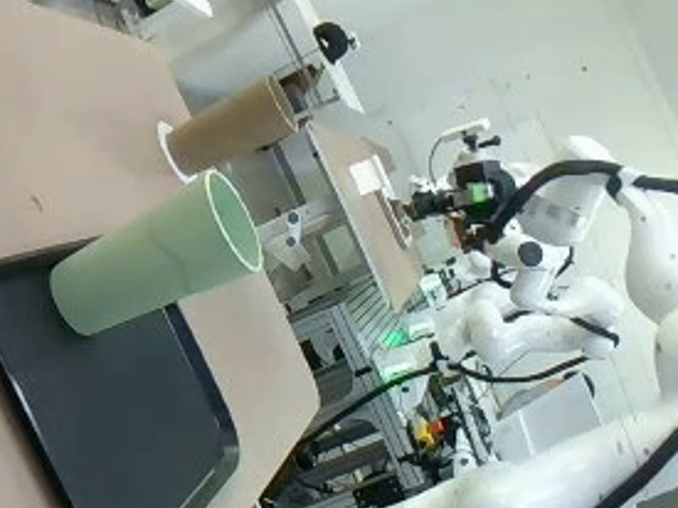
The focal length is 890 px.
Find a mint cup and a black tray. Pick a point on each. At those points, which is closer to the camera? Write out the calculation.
Mint cup: pixel (196, 242), depth ≈ 64.6 cm
Black tray: pixel (124, 415), depth ≈ 74.2 cm
Compare the depths: 64.6 < 74.2
Closer: mint cup
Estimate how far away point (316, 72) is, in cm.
371.6
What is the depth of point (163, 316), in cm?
89.3
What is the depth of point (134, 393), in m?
0.77
